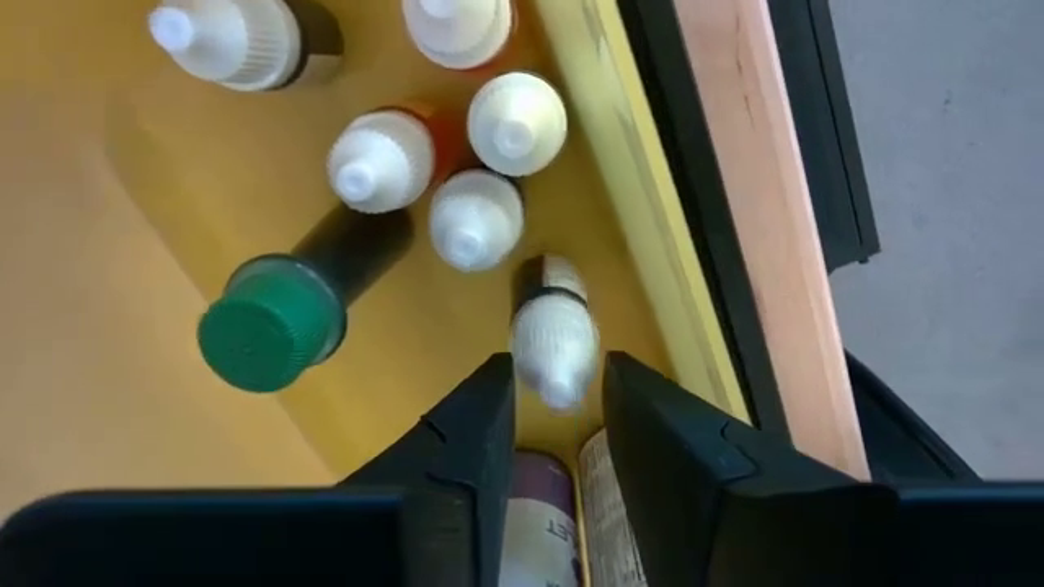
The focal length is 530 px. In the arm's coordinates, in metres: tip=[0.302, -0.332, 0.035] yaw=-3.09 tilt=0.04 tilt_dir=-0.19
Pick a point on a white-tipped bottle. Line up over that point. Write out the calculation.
White-tipped bottle: pixel (553, 333)
Where the gripper would land: (569, 380)
Offset right in the picture ≈ -0.003 m
Offset up in the picture ≈ 0.011 m
Picture right, in the arm's axes = (cos(yaw), sin(yaw)) = (cos(-3.09), sin(-3.09)) = (-0.999, -0.052)
Picture up, in the arm's axes = (-sin(yaw), cos(yaw)) = (0.052, -0.999)
Move = offset right · picture right + offset up · picture up = -0.003 · (-0.999, -0.052) + 0.011 · (0.052, -0.999) = (0.004, -0.011) m
Target = tip + move = (0.302, -0.332) + (0.004, -0.011) = (0.306, -0.343) m
Length of the move = √(0.004² + (-0.011)²) = 0.012 m
Lined up already (within 0.02 m)? 0.012 < 0.02, so yes
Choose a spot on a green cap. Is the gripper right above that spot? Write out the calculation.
Green cap: pixel (263, 333)
Where the gripper would land: (569, 380)
Offset right in the picture ≈ -0.046 m
Offset up in the picture ≈ 0.023 m
Picture right, in the arm's axes = (cos(yaw), sin(yaw)) = (cos(-3.09), sin(-3.09)) = (-0.999, -0.052)
Picture up, in the arm's axes = (-sin(yaw), cos(yaw)) = (0.052, -0.999)
Move = offset right · picture right + offset up · picture up = -0.046 · (-0.999, -0.052) + 0.023 · (0.052, -0.999) = (0.047, -0.021) m
Target = tip + move = (0.302, -0.332) + (0.047, -0.021) = (0.349, -0.353) m
Length of the move = √(0.047² + (-0.021)²) = 0.051 m
Lined up (within 0.02 m)? 0.051 ≥ 0.02, so no
